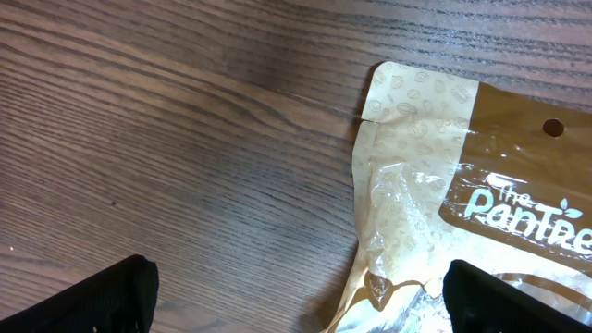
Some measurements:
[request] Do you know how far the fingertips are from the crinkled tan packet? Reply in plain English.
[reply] Straight-line range from the fingertips to the crinkled tan packet: 11.0 centimetres.
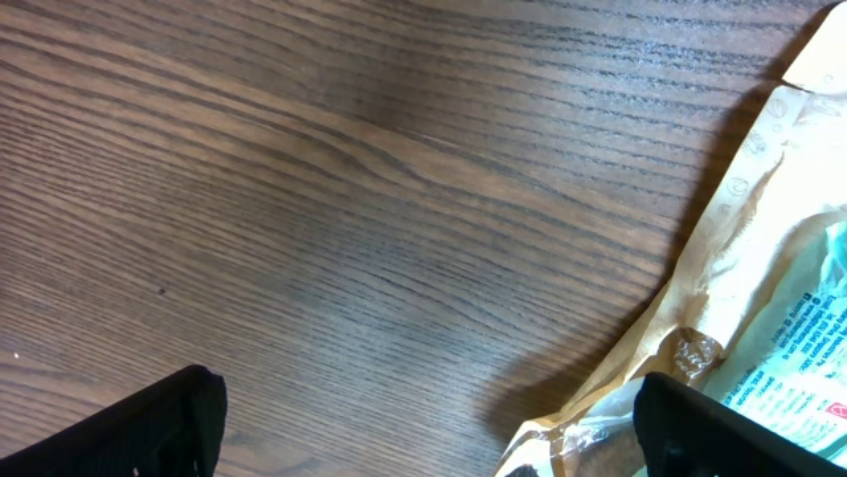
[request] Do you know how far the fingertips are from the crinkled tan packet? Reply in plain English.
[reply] Straight-line range from the fingertips to the crinkled tan packet: 13.2 centimetres.
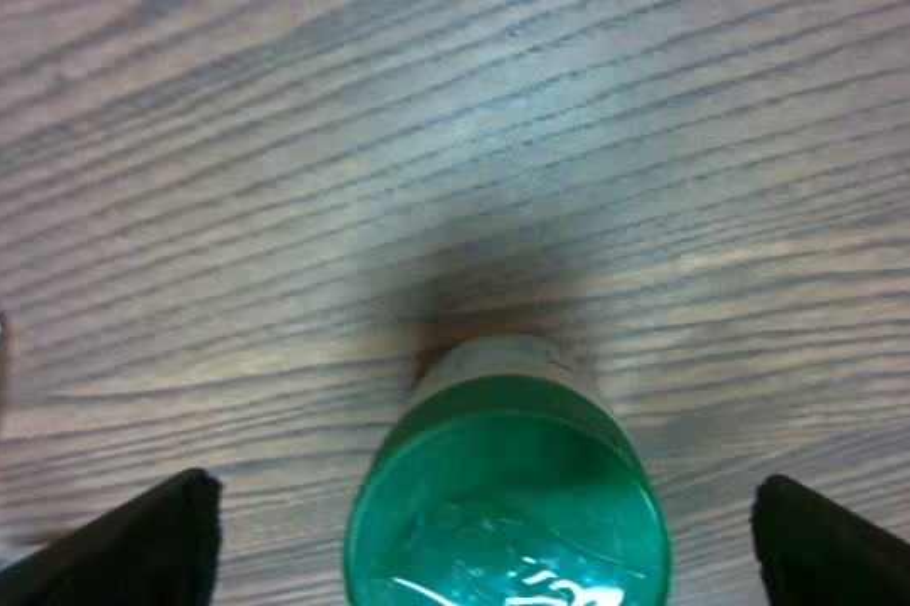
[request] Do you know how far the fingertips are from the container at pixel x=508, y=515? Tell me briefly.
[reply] Straight-line range from the fingertips to the container: 0.4 centimetres.
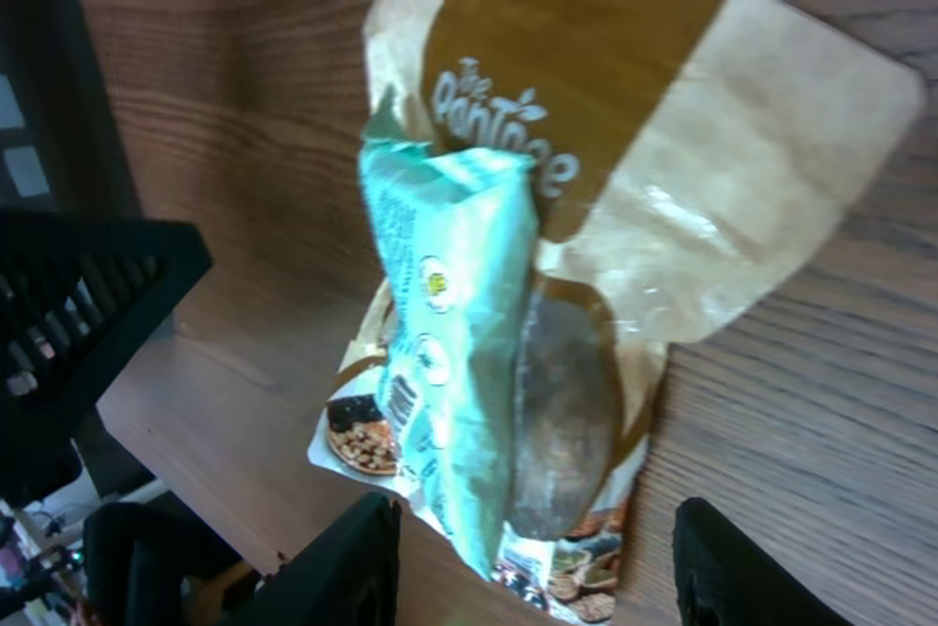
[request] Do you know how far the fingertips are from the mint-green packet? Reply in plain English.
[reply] Straight-line range from the fingertips to the mint-green packet: 6.2 centimetres.
